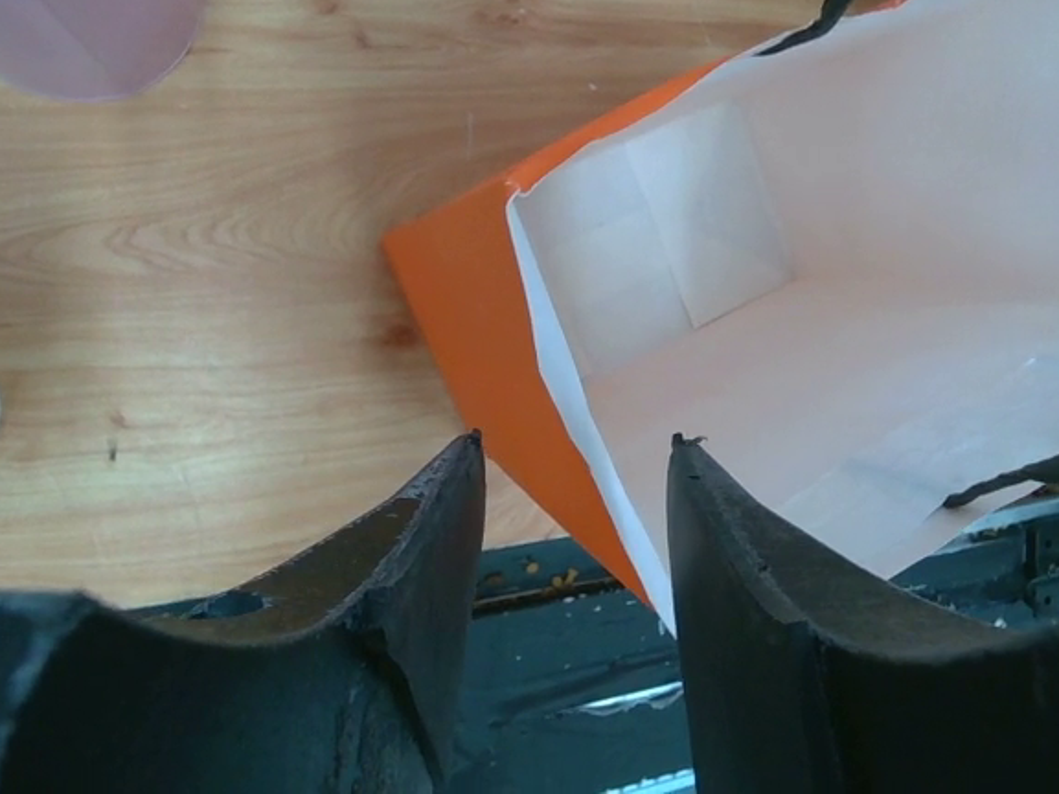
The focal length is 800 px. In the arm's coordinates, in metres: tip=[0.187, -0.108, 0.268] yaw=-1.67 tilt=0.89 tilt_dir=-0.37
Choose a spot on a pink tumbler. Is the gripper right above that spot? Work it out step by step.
Pink tumbler: at (78, 26)
Where the gripper would land: (410, 370)
Error right in the picture ≈ -0.119 m
Error up in the picture ≈ 0.118 m
Picture right, in the arm's axes = (cos(yaw), sin(yaw)) = (cos(-1.67), sin(-1.67)) = (-0.099, -0.995)
Picture up, in the arm's axes = (-sin(yaw), cos(yaw)) = (0.995, -0.099)
Move = error right · picture right + error up · picture up = -0.119 · (-0.099, -0.995) + 0.118 · (0.995, -0.099) = (0.129, 0.107) m
Goal = tip + move = (0.187, -0.108) + (0.129, 0.107) = (0.316, -0.001) m
Distance to move = √(0.129² + 0.107²) = 0.168 m
Lined up (within 0.02 m)? 0.168 ≥ 0.02, so no
